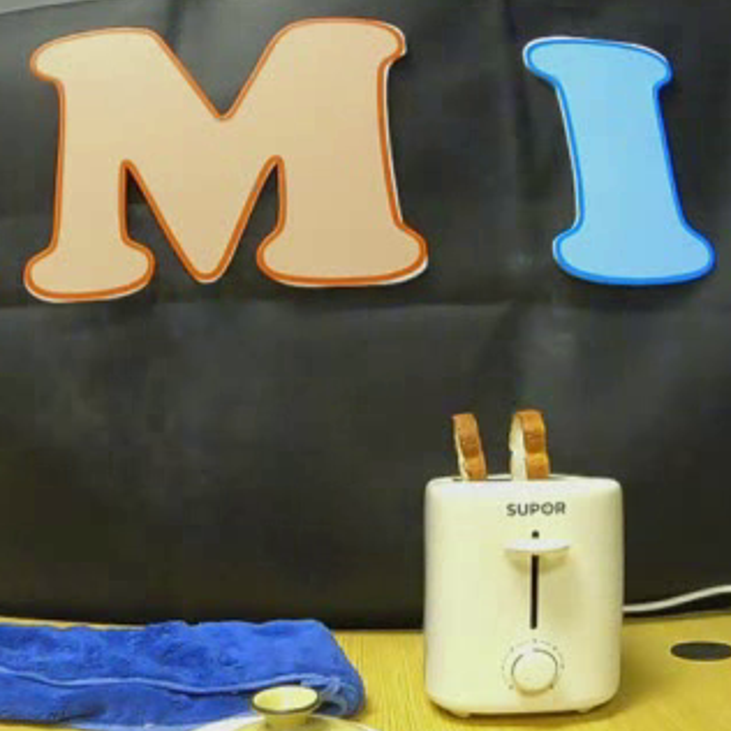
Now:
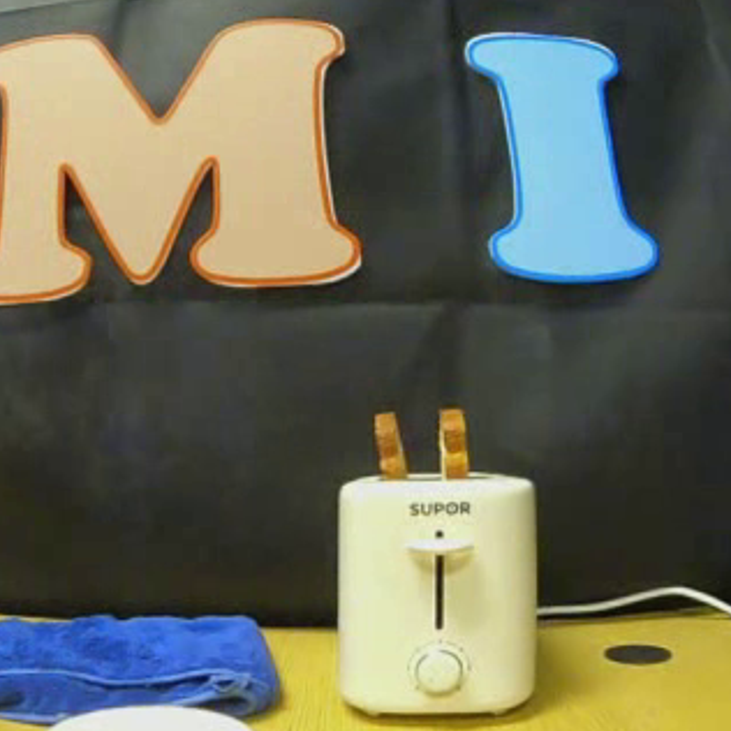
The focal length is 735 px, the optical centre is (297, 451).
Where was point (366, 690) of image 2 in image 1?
[457, 691]
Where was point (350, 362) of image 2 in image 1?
[416, 362]
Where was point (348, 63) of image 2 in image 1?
[409, 64]
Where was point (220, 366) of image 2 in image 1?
[286, 367]
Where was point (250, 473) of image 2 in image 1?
[316, 474]
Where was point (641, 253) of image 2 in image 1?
[699, 256]
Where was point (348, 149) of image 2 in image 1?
[411, 149]
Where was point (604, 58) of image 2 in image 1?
[658, 64]
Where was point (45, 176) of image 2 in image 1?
[105, 172]
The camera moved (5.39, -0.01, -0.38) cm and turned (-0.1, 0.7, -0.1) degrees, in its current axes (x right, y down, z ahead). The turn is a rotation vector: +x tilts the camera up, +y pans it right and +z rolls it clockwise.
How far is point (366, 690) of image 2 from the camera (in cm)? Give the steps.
Match in image 1: (457, 691)
Lens distortion: too large to triangulate
Depth ~ 46.0 cm
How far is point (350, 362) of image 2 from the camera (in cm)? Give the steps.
Match in image 1: (416, 362)
Lens distortion: too large to triangulate
Depth ~ 67.7 cm
